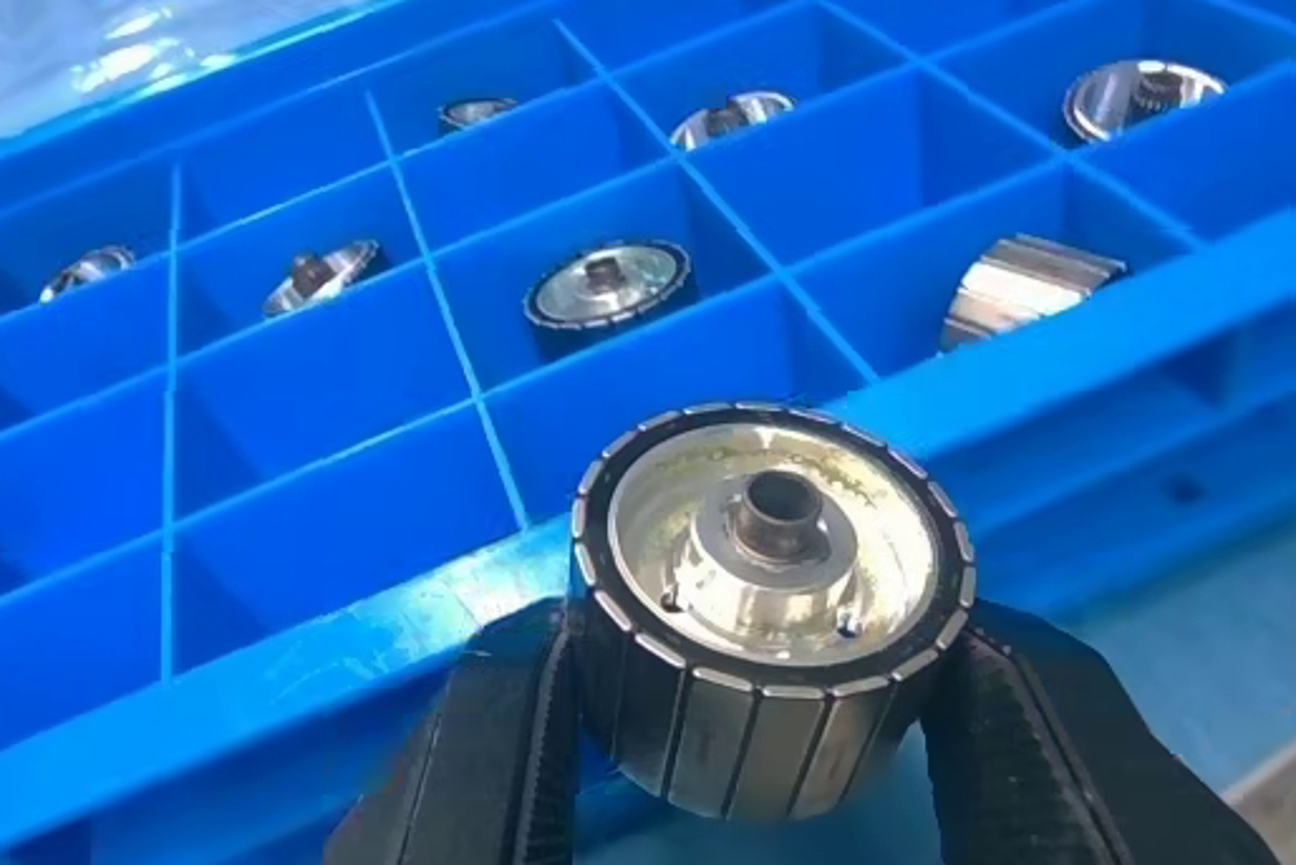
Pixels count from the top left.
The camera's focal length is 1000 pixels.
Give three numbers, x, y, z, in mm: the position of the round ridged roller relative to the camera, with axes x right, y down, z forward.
(12, 5, 85)
